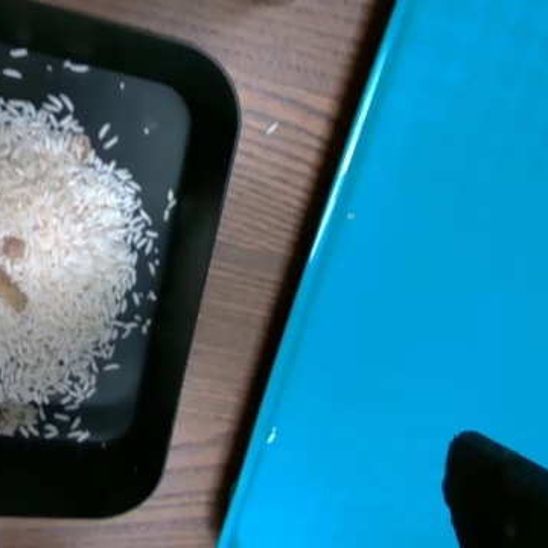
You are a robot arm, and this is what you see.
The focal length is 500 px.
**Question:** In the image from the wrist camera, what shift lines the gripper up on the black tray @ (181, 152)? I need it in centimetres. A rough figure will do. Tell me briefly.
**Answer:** You'd go 1 cm left and 3 cm up.

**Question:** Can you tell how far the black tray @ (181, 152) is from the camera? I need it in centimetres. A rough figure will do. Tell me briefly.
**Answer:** Somewhere near 21 cm.

